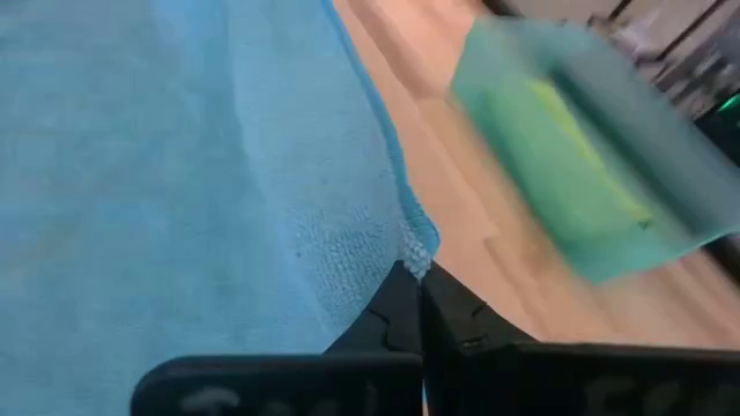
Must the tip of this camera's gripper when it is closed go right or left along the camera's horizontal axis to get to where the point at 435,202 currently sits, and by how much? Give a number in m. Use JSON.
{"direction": "right", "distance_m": 0.040}

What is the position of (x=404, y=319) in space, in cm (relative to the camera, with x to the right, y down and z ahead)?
(0.6, 2.1, 7.1)

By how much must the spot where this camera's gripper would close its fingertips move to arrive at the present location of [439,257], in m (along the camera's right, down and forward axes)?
(0.038, 0.015, 0.153)

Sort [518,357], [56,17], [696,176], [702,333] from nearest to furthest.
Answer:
[518,357], [56,17], [702,333], [696,176]

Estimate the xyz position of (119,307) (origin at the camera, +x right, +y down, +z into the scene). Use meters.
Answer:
(-0.118, 0.046, 0.175)

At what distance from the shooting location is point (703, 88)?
240.6 centimetres

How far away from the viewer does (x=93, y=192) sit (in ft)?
0.660

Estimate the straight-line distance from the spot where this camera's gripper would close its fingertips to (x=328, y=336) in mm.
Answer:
92

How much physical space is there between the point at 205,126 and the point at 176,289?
0.356ft

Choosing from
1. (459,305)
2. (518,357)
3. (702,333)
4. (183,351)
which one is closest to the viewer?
(518,357)

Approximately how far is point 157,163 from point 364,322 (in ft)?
0.663

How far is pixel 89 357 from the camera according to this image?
0.530 feet

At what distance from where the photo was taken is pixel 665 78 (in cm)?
262.3

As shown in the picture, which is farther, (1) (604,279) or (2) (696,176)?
(2) (696,176)

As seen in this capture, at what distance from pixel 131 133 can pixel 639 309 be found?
0.387 meters

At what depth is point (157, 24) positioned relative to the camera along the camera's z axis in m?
0.282

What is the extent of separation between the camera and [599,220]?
0.920 feet

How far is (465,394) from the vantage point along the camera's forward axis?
0.061 metres

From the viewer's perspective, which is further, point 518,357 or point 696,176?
point 696,176

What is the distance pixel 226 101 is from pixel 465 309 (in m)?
0.232

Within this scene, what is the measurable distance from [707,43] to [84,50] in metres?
3.329

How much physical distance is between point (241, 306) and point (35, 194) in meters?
0.122

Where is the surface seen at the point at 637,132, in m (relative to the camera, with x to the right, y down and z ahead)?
(0.291, -0.084, 0.404)

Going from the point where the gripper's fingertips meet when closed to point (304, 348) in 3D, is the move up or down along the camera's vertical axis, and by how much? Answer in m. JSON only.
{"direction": "down", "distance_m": 0.048}

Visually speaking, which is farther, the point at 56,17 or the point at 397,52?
the point at 397,52

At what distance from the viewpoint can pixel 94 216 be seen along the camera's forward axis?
0.194 metres

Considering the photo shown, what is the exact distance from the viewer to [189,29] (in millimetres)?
283
